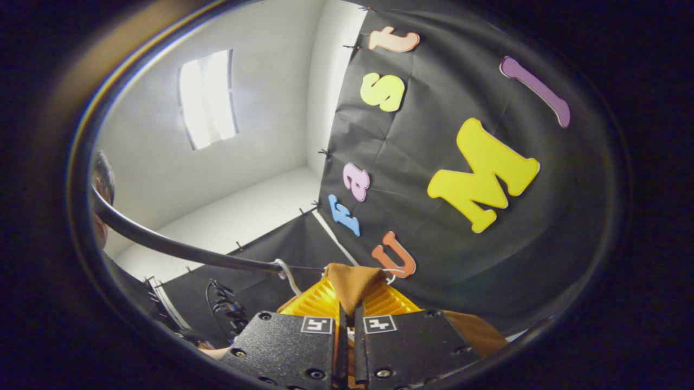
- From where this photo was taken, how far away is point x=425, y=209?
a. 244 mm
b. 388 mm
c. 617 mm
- c
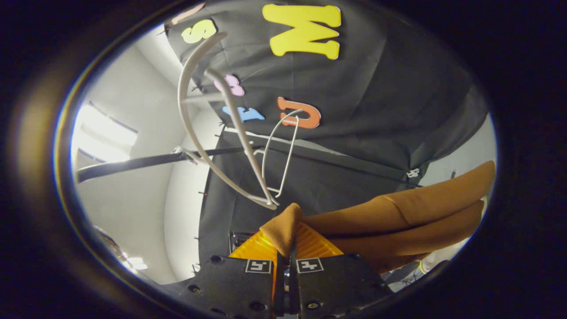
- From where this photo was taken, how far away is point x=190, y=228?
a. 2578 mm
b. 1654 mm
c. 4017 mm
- b
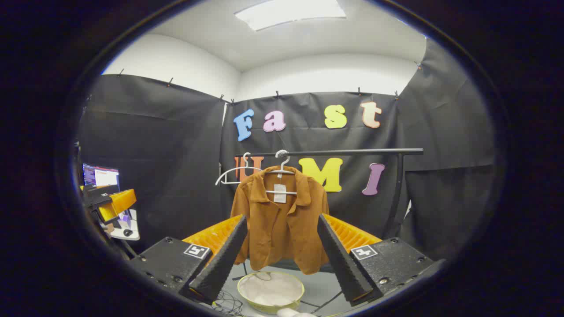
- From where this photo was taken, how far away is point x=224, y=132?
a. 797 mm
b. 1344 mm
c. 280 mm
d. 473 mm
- b
